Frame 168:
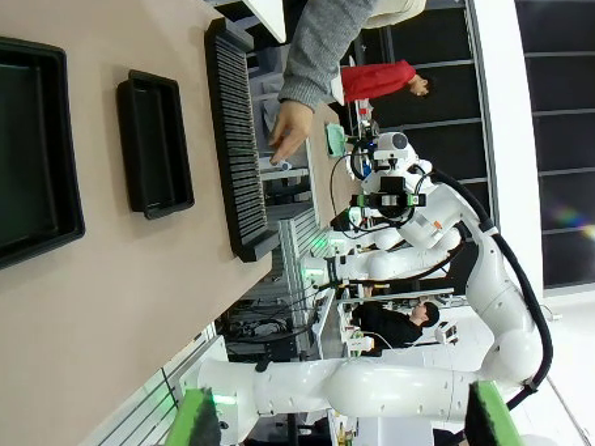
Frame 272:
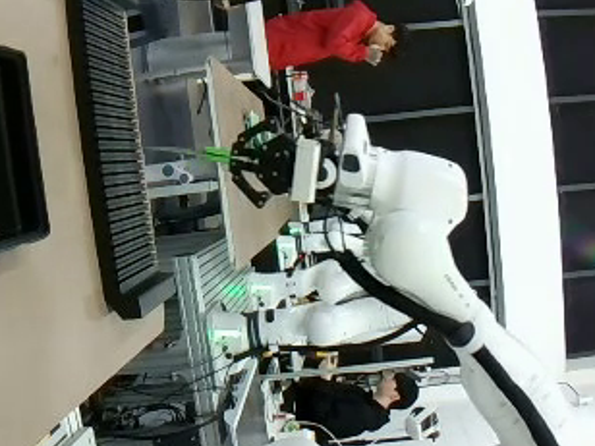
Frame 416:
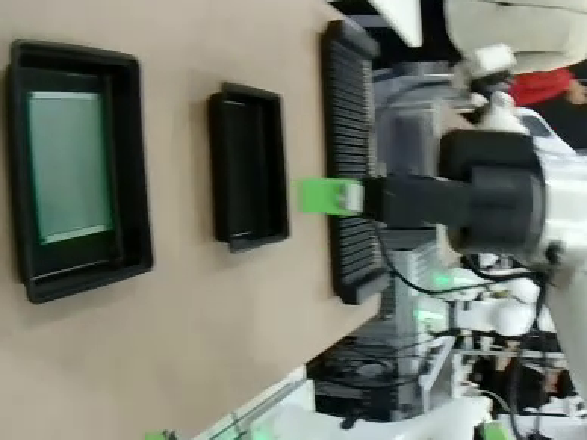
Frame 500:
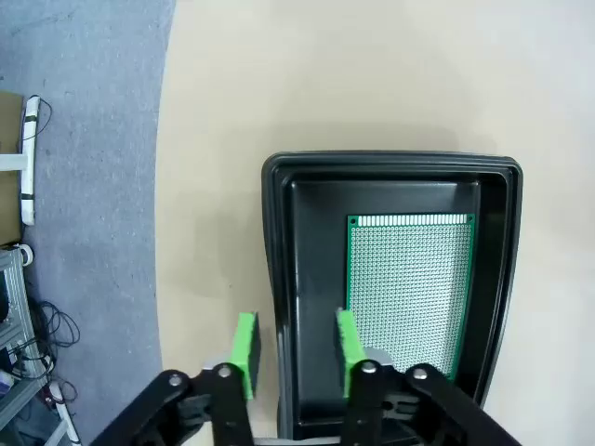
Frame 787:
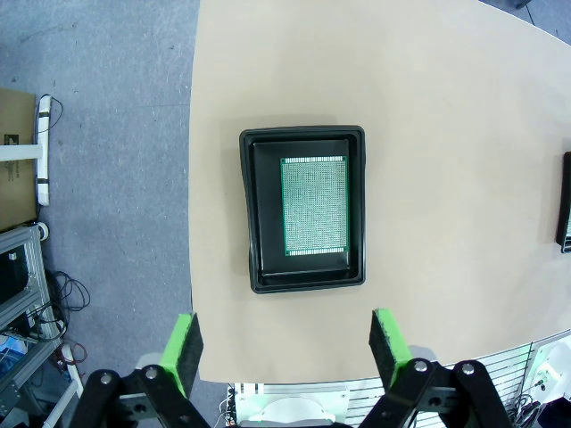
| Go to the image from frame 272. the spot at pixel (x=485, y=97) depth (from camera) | 504.0cm |
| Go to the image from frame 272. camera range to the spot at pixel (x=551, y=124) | 509.2cm |
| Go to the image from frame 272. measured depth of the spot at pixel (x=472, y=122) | 526.8cm |
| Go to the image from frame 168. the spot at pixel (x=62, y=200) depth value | 43.1cm |
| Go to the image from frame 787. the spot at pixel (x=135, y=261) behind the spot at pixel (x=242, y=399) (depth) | 69.4cm |
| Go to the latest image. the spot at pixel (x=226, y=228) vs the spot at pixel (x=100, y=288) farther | the spot at pixel (x=100, y=288) |
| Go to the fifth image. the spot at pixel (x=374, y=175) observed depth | 38.9cm |
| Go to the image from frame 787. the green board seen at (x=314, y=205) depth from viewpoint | 38.7cm |
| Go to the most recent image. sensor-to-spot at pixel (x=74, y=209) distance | 120.8cm |
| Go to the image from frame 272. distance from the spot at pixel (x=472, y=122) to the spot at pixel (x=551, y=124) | 61.8cm |
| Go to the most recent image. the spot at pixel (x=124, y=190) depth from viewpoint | 121.3cm |
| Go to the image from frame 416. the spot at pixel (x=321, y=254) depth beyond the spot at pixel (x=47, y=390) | 48.7cm |
